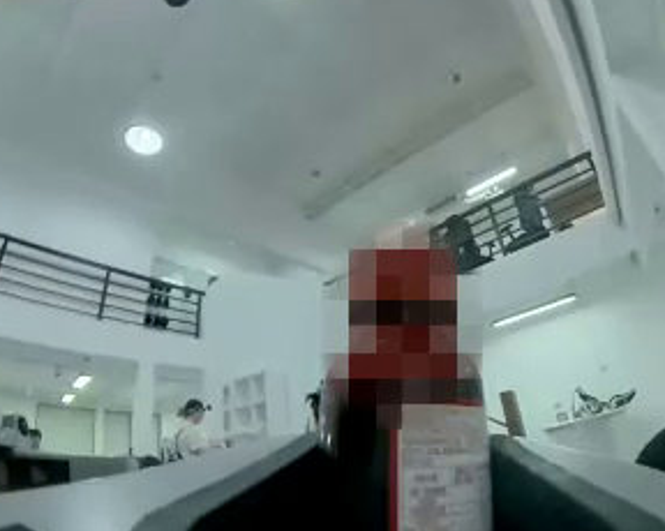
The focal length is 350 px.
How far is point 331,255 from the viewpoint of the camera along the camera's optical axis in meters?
8.509

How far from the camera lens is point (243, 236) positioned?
762.7 cm

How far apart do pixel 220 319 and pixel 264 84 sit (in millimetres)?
3373

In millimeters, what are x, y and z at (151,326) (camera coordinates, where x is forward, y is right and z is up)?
(5078, -2708, -879)

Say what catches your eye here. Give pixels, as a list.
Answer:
- bottle (407, 499)

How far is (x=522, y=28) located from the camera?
345.2 centimetres

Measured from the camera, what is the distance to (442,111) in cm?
522.0

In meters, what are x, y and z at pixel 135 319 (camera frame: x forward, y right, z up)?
(5.084, -2.973, -0.783)

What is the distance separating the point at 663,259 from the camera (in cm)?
317.7

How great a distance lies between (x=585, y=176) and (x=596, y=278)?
1.416 metres

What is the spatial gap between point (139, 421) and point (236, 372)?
1549 millimetres

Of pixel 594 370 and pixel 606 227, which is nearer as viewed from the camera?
pixel 606 227

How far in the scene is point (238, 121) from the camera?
17.175 feet

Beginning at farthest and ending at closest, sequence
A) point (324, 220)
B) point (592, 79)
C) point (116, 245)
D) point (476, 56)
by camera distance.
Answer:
point (324, 220), point (116, 245), point (476, 56), point (592, 79)

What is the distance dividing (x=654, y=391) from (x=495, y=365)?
85.68 inches

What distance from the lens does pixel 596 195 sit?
324.7 cm

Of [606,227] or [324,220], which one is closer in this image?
[606,227]

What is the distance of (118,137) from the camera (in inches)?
205.38
